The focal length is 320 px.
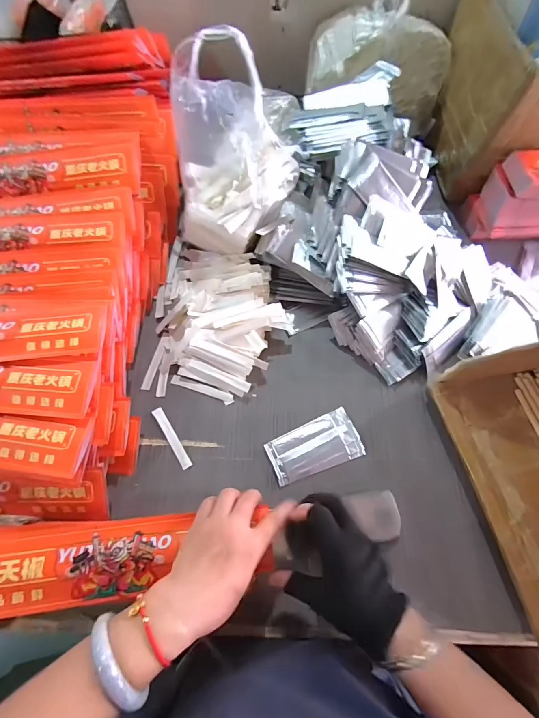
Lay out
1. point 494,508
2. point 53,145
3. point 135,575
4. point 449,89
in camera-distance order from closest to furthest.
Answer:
point 135,575 → point 494,508 → point 53,145 → point 449,89

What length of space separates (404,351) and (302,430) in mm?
191

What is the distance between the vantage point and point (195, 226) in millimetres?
472

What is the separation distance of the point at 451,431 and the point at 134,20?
0.882 meters

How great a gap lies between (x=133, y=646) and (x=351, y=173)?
22.09 inches

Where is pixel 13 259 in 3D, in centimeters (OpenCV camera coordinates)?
(-34.2, -13.3, 43.4)

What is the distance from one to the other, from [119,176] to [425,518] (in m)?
0.618

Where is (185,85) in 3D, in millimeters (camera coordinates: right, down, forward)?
(-92, -300, 356)

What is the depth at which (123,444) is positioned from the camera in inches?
16.23

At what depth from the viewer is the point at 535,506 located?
1.344 ft

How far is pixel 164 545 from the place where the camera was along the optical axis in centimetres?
34.7

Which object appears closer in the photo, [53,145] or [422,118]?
[53,145]

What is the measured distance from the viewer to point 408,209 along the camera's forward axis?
0.463 meters

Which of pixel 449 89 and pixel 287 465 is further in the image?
pixel 449 89

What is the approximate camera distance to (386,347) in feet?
1.589

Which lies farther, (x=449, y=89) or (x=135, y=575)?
(x=449, y=89)

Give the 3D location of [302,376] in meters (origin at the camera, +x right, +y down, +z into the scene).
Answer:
(0.049, 0.025, 0.477)

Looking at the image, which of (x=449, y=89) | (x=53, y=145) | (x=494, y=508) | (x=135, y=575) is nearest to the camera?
(x=135, y=575)

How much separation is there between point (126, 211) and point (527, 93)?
22.75 inches

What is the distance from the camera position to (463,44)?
546 mm

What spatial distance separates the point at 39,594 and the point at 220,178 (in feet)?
1.817

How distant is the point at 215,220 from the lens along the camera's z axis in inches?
18.03

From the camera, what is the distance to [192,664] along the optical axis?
0.372 metres
